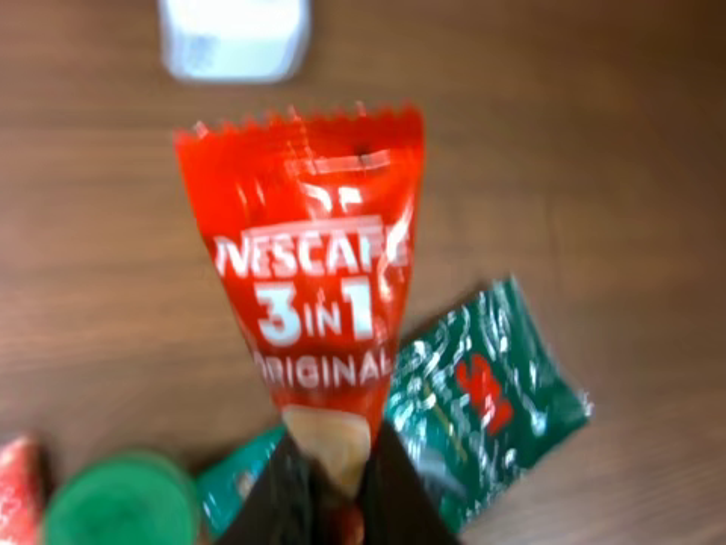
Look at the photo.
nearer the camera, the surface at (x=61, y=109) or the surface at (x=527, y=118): surface at (x=61, y=109)
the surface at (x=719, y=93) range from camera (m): 0.627
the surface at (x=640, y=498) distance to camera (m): 0.433
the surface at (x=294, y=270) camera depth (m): 0.073
